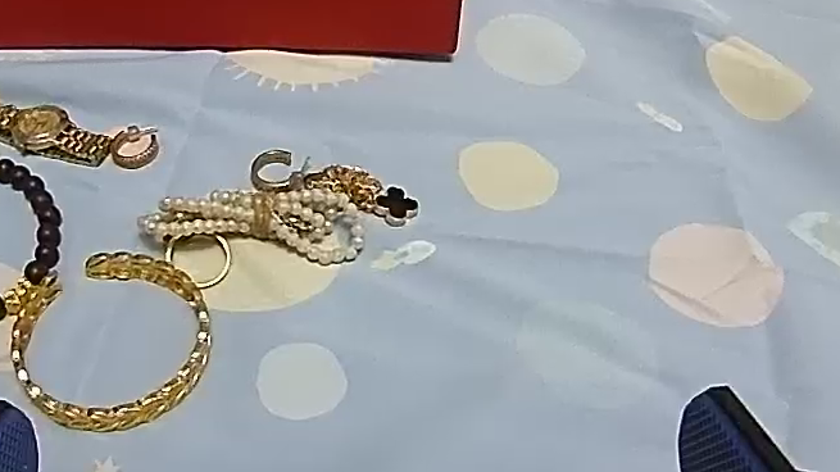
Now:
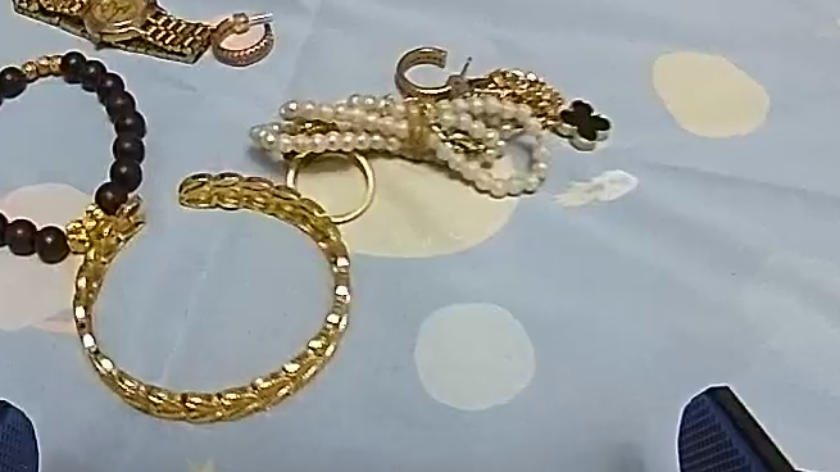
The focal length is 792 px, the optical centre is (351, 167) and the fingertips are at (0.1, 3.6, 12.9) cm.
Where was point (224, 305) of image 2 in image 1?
[119, 350]
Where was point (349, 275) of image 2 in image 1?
[210, 325]
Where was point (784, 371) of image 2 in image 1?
[548, 391]
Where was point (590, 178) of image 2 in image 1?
[397, 248]
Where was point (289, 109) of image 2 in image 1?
[165, 203]
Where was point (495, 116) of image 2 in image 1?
[321, 203]
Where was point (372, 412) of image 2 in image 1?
[225, 421]
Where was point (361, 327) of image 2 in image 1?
[217, 362]
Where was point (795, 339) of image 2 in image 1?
[559, 366]
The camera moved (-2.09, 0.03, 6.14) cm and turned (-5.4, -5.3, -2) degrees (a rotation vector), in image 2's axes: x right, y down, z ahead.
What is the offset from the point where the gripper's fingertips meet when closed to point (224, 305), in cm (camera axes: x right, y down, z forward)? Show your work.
Same point in image 1: (119, 350)
Lens distortion: too large to triangulate
Depth ≈ 16.3 cm
Right of the camera = (x - centre x) · depth / focal length = (224 - 351) · 16.3 / 792 = -2.6 cm
Down from the camera = (y - centre y) · depth / focal length = (305 - 167) · 16.3 / 792 = 2.8 cm
Offset = (right, down, depth) - fingertips = (-2.6, 2.8, 16.3) - (0.1, 3.6, 12.9) = (-2.7, -0.8, 3.4) cm
Between the fingers? no
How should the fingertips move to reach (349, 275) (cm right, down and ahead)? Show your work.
Same point in image 1: (210, 325)
Lens distortion: too large to triangulate
Depth ≈ 16.7 cm
Right of the camera = (x - centre x) · depth / focal length = (349 - 351) · 16.7 / 792 = 0.0 cm
Down from the camera = (y - centre y) · depth / focal length = (275 - 167) · 16.7 / 792 = 2.3 cm
Offset = (right, down, depth) - fingertips = (0.0, 2.3, 16.7) - (0.1, 3.6, 12.9) = (-0.1, -1.3, 3.8) cm
Between the fingers? no
